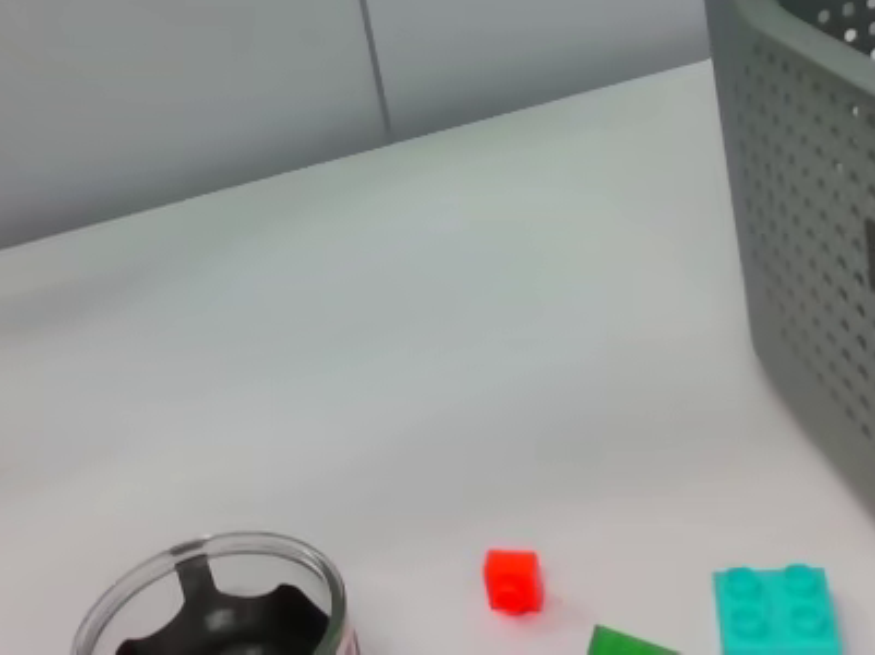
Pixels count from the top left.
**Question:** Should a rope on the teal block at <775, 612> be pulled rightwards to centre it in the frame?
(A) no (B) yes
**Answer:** A

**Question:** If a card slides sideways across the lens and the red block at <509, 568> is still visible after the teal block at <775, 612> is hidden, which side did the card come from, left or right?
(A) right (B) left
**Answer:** A

